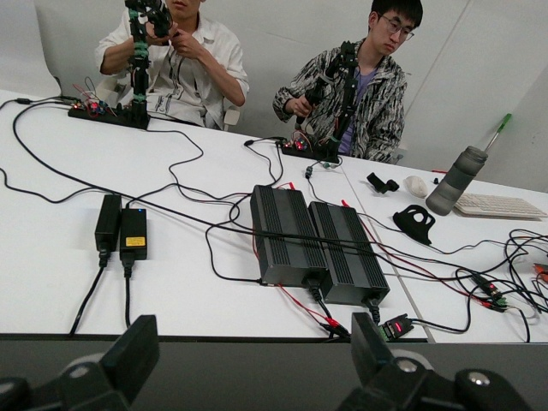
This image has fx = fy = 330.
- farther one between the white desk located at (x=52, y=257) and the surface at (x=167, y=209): The surface at (x=167, y=209).
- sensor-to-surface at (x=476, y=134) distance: 2.5m.
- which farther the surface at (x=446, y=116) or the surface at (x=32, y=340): The surface at (x=446, y=116).
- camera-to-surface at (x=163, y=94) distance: 1.4m.
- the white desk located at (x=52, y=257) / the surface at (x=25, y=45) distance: 1.4m.
